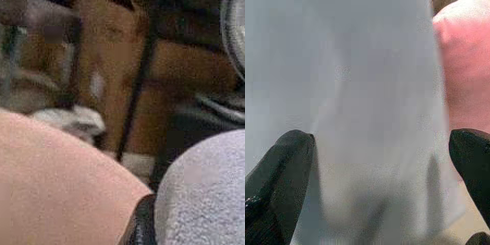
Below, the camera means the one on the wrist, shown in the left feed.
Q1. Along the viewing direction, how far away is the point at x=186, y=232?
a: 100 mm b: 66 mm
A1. b

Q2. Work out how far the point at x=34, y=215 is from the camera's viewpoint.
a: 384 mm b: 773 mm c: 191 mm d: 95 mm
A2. a

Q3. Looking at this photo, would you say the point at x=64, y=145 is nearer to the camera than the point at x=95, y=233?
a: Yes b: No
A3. b

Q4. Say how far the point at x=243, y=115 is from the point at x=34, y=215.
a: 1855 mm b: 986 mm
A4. b

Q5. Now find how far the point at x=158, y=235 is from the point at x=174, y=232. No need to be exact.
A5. 6 mm

